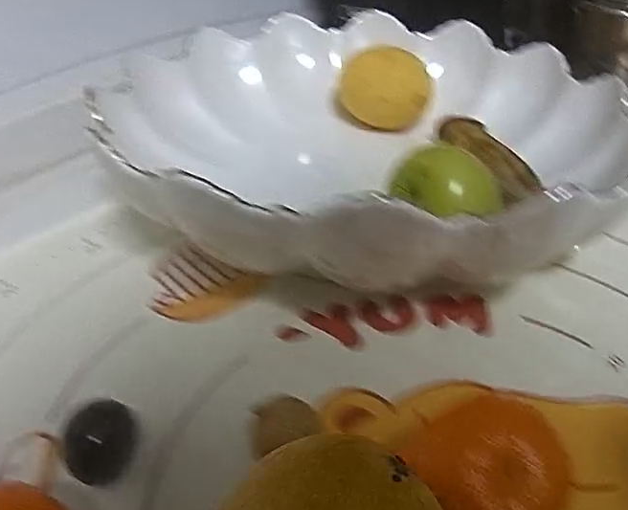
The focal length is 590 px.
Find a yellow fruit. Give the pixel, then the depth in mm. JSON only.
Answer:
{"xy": [384, 87], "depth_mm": 347}

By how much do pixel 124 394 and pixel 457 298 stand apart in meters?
0.142

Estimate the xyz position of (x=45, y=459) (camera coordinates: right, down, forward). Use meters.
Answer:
(-0.095, 0.067, 0.181)

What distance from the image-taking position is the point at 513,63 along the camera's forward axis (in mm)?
368

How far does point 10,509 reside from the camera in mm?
127

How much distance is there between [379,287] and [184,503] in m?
0.103

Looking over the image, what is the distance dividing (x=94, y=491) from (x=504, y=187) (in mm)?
221

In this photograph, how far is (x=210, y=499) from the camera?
0.168 m

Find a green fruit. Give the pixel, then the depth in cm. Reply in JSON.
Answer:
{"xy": [444, 181], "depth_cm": 23.2}

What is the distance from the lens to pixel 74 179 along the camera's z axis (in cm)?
36.5

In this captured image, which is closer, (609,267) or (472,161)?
(472,161)

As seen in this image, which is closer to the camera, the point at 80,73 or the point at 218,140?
the point at 218,140

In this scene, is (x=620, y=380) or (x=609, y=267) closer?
(x=620, y=380)

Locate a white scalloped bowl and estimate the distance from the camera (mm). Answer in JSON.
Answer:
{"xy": [246, 127], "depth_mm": 367}

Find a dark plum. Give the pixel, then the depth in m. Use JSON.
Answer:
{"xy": [99, 438], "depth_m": 0.165}

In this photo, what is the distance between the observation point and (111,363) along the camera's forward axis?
0.721 ft

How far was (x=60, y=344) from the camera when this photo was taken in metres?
0.230

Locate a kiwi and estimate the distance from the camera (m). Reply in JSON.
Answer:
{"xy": [283, 421], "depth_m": 0.171}

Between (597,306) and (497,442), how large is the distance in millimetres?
136

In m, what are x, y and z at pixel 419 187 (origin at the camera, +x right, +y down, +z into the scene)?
(0.042, -0.028, 0.236)

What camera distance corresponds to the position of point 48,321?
244 mm

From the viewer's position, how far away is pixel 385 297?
0.816 ft
